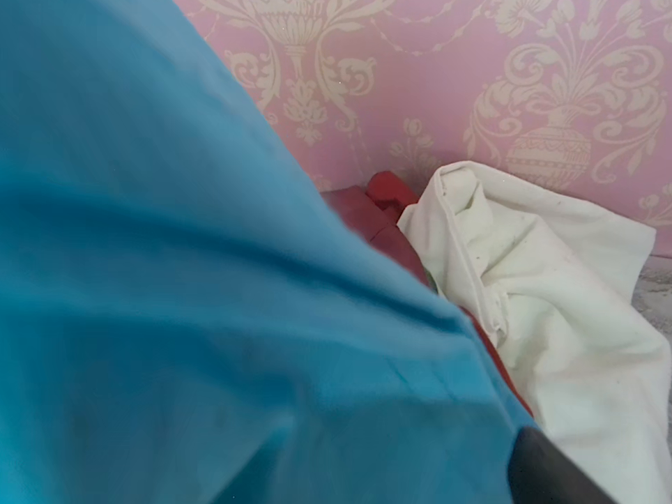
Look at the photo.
gripper to the white cloth at (535, 258): go left or go right? right
After going 58 centimetres forward, am I still short of the white cloth at (535, 258)? No.
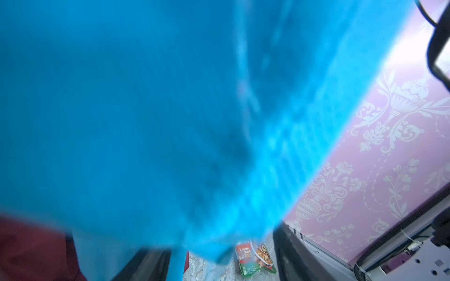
gripper to the maroon cloth at (38, 256): go left or go right? left
After going 9 centimetres forward, am I still short of the maroon cloth at (38, 256)? No.
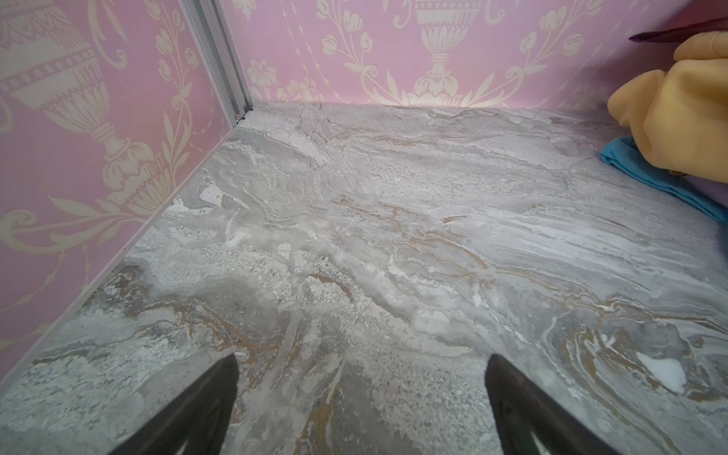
gripper to the cloth at (620, 154): go left or go right? right
After going 8.7 centimetres forward, am I still short of the cloth at (620, 154)? Yes.
